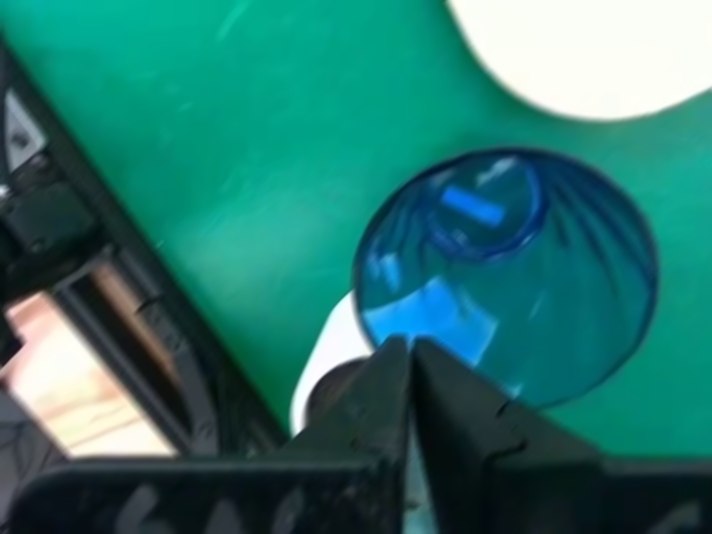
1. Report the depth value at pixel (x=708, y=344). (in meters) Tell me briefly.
The estimated depth of pixel (x=708, y=344) from the camera is 0.255m.
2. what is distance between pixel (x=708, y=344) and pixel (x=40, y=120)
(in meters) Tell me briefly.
The actual distance between pixel (x=708, y=344) and pixel (x=40, y=120) is close to 0.379m.
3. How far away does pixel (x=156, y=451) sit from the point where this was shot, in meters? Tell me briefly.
Relative to the camera, pixel (x=156, y=451) sits at a depth of 0.341m.
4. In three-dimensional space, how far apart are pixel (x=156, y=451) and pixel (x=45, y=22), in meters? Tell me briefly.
Measured point to point, pixel (x=156, y=451) and pixel (x=45, y=22) are 0.273m apart.
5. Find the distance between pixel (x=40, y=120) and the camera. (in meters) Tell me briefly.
The camera is separated from pixel (x=40, y=120) by 0.257m.
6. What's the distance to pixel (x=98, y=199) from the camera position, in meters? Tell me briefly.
Pixel (x=98, y=199) lies at roughly 0.270m from the camera.
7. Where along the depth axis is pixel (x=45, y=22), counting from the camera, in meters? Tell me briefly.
The camera is separated from pixel (x=45, y=22) by 0.249m.
